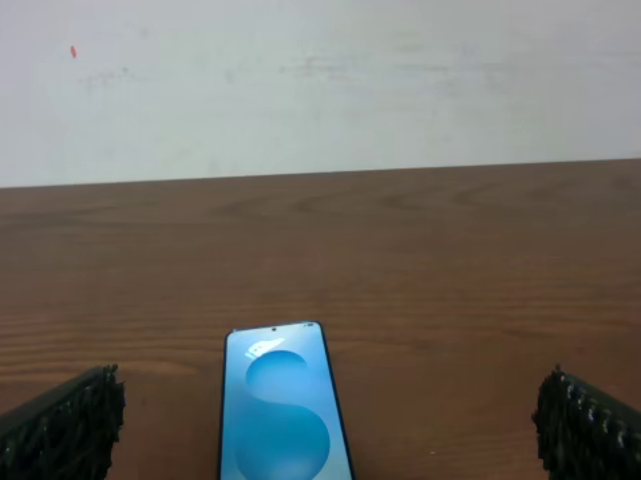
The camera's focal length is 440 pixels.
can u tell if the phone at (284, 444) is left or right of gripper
left
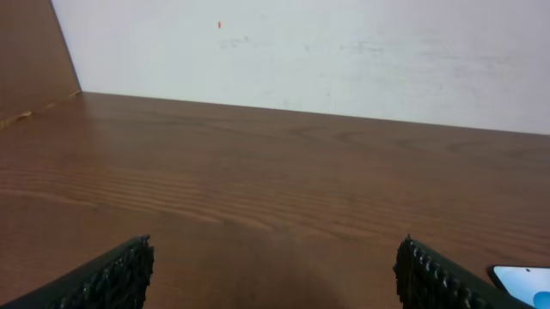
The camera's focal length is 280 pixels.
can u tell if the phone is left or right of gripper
right
